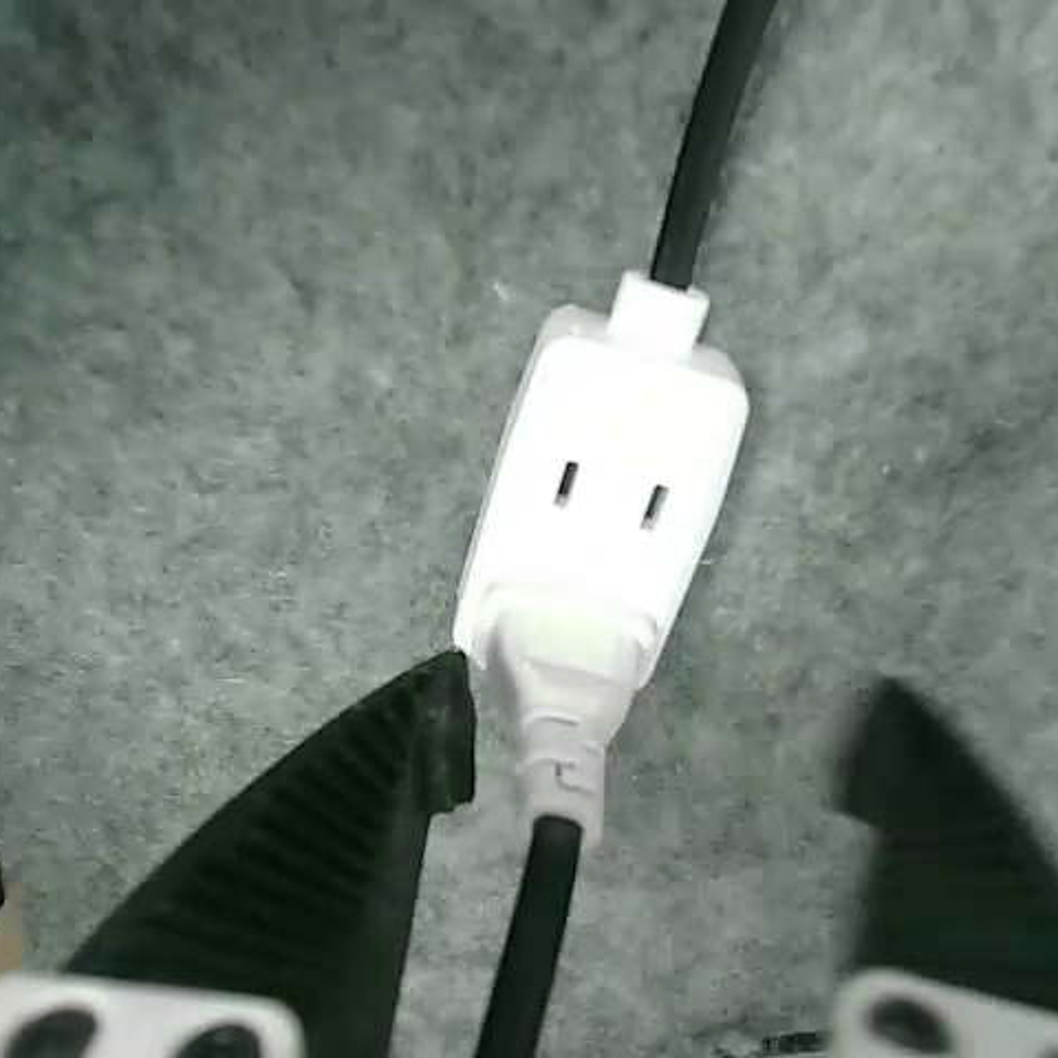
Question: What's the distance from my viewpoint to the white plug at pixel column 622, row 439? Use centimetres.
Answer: Roughly 12.5 centimetres.

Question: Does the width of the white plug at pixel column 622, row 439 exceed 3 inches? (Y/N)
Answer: N.

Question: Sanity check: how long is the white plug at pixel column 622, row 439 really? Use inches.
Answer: Roughly 2.3 inches.

